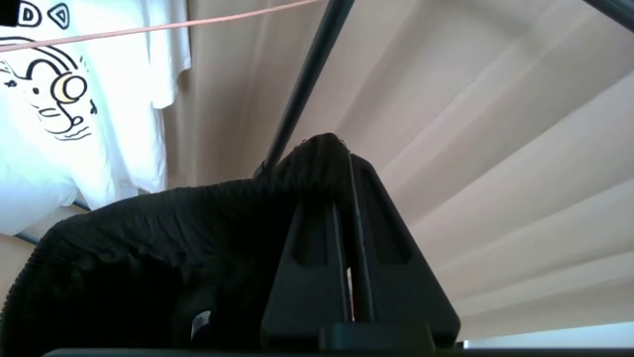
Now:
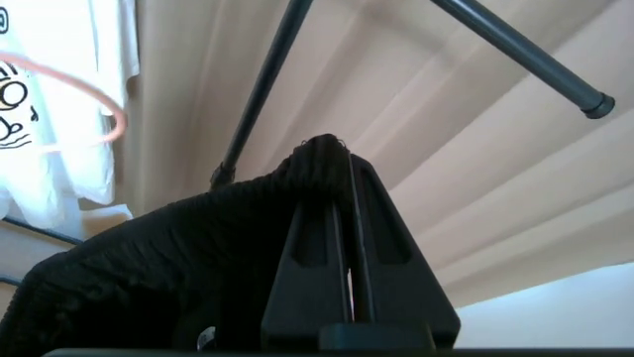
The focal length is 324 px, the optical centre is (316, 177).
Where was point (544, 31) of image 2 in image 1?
out of view
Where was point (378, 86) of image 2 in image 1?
[443, 79]
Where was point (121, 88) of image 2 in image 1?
[171, 81]
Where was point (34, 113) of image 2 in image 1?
[93, 106]
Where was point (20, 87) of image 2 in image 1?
[80, 81]
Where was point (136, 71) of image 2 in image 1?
[187, 65]
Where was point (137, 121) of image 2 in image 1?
[189, 114]
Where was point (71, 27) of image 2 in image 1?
[125, 20]
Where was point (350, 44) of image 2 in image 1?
[411, 30]
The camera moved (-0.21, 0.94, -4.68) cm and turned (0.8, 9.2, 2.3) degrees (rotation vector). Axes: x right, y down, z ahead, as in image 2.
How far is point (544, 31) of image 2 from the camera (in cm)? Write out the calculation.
Same point in image 1: out of view, so can't triangulate
Depth by eye ≈ 44.5 cm
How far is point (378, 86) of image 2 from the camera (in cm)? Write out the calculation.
Same point in image 1: (443, 79)
Lens distortion: small
With the camera's turn undone = (443, 79) rotated by (-0.8, -9.2, -2.3) degrees = (382, 85)
Disparity in x = 382 − 378 = 4 px, too small to triangulate
Depth by eye ≈ 60.9 cm
